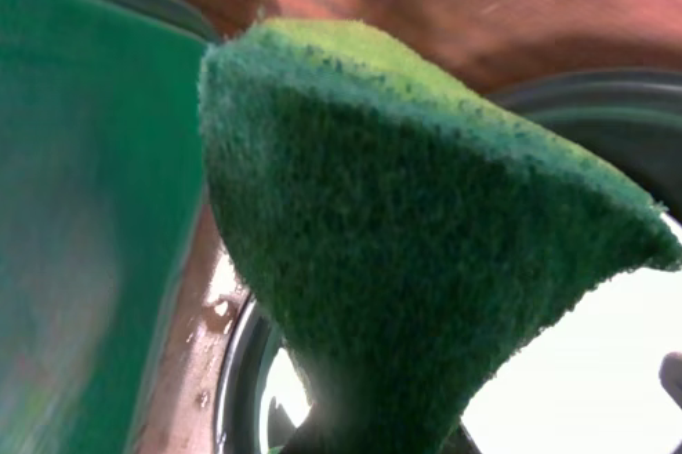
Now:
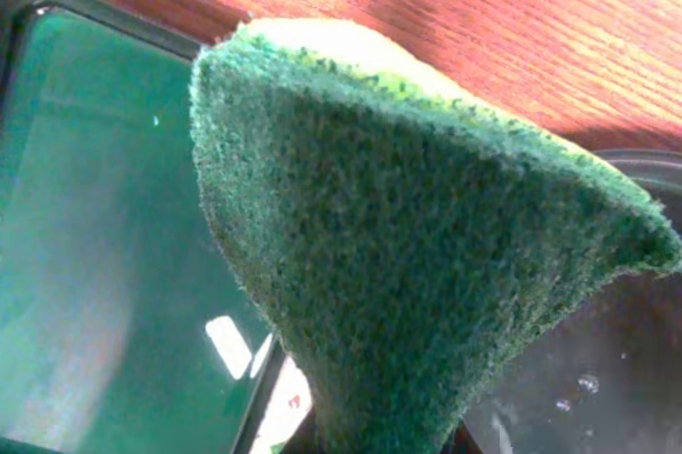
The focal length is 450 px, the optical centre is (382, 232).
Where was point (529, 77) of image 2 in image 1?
out of view
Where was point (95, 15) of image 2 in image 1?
out of view
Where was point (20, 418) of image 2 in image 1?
out of view
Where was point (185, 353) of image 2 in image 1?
[57, 349]
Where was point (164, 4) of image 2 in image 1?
out of view
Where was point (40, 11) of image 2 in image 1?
out of view
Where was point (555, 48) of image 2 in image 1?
out of view
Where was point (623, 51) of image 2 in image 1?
out of view
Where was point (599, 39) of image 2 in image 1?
out of view
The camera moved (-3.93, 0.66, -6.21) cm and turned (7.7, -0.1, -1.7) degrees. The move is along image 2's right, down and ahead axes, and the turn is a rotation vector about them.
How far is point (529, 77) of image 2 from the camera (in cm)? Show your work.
Same point in image 1: out of view, so can't triangulate
Estimated depth ≈ 26.1 cm
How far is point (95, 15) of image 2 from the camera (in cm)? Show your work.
Same point in image 1: out of view, so can't triangulate
Estimated depth ≈ 22.8 cm
